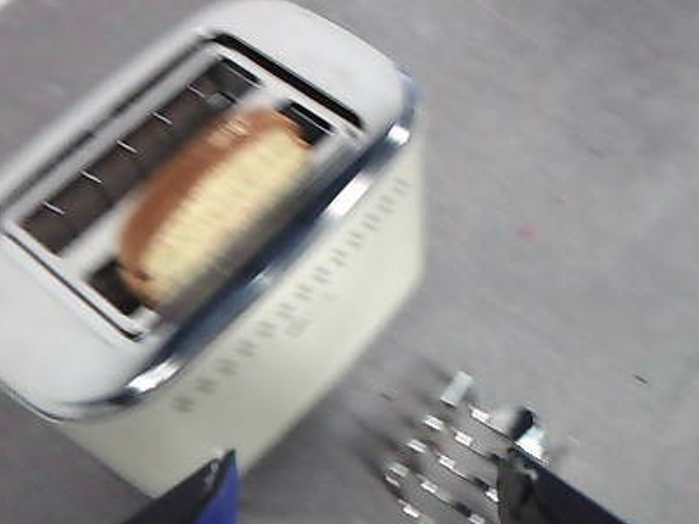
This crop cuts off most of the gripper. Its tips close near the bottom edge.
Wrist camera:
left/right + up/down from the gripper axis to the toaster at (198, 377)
Left: 8.1 cm / down: 8.7 cm.
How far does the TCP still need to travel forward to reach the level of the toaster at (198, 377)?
23.5 cm.
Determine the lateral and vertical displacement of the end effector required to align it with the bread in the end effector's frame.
Left: 6.3 cm / up: 0.4 cm.
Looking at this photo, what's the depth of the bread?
36.7 cm.
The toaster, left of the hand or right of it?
Left.
